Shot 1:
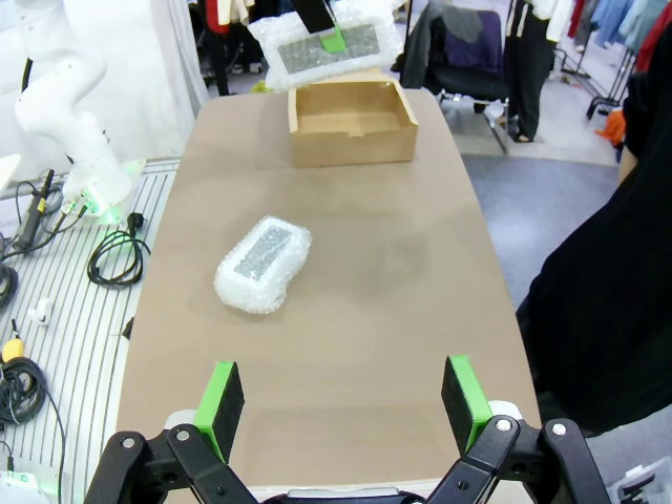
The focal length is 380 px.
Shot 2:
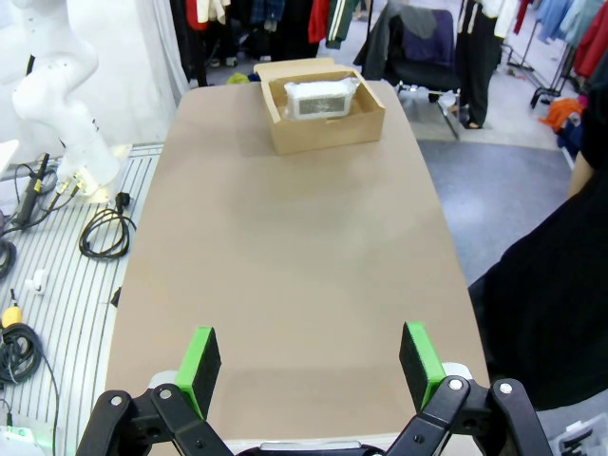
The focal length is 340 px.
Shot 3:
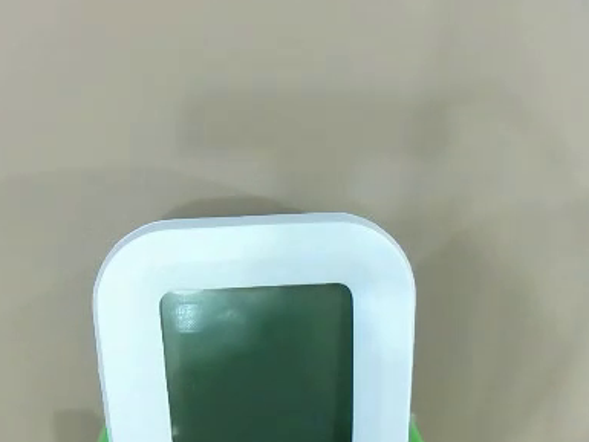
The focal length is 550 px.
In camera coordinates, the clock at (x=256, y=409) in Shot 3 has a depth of 11.0 centimeters.
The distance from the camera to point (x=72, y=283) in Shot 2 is 69.0 centimeters.
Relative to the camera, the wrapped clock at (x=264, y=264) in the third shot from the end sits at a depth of 53.0 centimeters.
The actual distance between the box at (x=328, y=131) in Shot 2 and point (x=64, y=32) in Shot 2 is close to 62.0 centimeters.
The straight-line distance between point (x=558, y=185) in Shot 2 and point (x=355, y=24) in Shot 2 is 255.4 centimeters.
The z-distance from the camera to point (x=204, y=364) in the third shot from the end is 50.7 centimeters.
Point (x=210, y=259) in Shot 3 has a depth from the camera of 10.6 centimeters.
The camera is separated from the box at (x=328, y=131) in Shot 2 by 70.9 centimeters.
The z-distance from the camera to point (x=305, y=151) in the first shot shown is 70.7 centimeters.
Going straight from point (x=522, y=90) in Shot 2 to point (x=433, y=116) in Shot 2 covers 136.8 centimeters.
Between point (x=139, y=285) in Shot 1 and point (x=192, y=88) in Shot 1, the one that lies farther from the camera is point (x=192, y=88) in Shot 1.
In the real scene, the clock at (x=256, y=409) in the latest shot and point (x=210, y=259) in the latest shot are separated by 3.3 centimeters, point to point.
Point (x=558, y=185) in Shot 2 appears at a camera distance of 198.9 centimeters.
